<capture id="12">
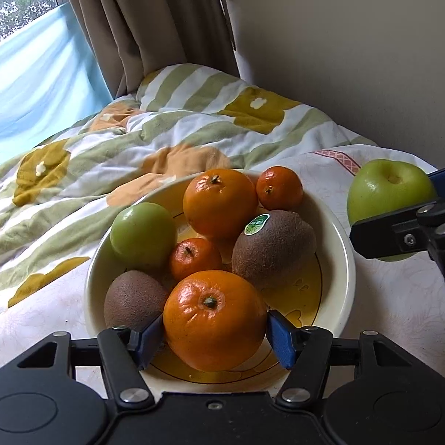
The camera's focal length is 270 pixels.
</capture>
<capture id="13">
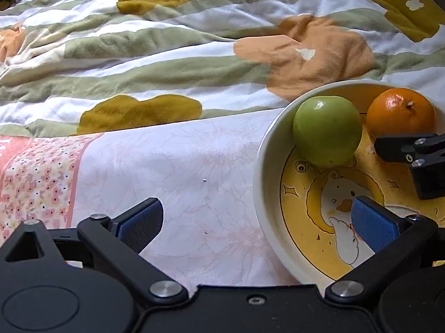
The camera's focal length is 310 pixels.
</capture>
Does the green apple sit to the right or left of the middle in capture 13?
right
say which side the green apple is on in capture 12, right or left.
left
